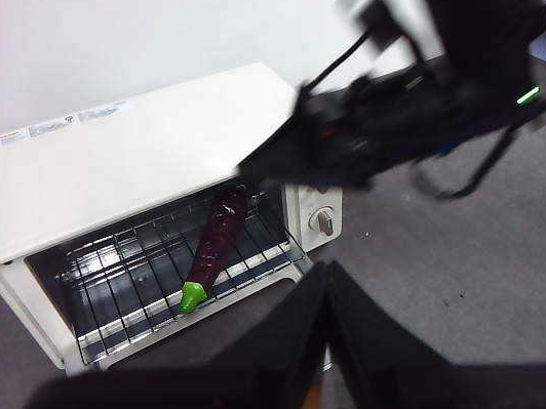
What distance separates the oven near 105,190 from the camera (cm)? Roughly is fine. 45 centimetres
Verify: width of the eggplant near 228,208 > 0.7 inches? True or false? true
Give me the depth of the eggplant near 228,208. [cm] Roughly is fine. 55 centimetres
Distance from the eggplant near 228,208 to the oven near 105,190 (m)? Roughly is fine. 0.14 metres
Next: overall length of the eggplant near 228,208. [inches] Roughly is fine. 6 inches
